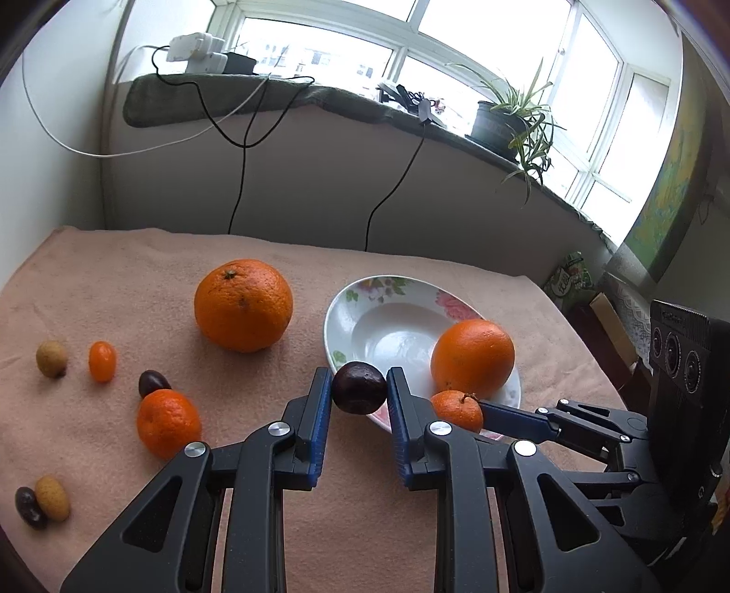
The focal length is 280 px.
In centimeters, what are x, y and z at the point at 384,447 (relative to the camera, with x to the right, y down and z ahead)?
(1.7, 9.7, 17.2)

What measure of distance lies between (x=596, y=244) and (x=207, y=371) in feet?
3.76

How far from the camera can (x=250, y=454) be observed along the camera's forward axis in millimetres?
66

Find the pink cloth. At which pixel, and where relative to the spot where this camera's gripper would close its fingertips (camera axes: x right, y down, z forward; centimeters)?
(136,274), offset (-21.5, -6.2, 7.6)

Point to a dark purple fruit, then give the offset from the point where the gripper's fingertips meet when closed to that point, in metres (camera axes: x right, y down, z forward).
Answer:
(359, 387), offset (0.000, -0.001, -0.021)

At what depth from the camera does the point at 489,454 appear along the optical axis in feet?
0.23

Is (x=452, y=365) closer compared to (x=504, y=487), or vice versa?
(x=504, y=487)

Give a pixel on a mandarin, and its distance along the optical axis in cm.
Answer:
(167,422), 11.1 cm

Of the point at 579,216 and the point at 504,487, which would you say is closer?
the point at 504,487

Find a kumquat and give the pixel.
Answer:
[102,361]

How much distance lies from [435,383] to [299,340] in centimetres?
11.4

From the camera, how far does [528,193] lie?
384mm

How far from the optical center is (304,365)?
205mm

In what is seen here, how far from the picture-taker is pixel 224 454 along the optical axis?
6.9cm

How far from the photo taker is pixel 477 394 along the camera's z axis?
7.25 inches

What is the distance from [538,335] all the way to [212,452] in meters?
0.41

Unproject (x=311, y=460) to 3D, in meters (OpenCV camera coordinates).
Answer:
(-0.014, 0.045, 0.071)

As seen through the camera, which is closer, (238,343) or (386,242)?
(238,343)

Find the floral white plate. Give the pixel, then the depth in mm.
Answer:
[365,302], 248 mm

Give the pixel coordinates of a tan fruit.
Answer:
(52,358)

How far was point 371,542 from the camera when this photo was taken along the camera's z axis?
0.12 meters

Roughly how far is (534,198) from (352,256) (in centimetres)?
51.3

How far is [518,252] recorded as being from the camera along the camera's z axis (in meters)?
0.66
